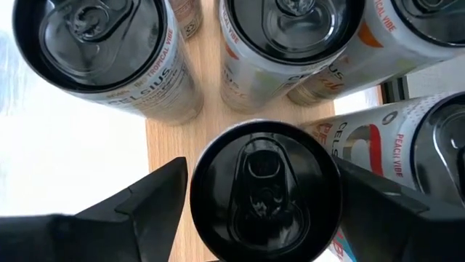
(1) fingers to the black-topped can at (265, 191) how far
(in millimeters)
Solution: 27
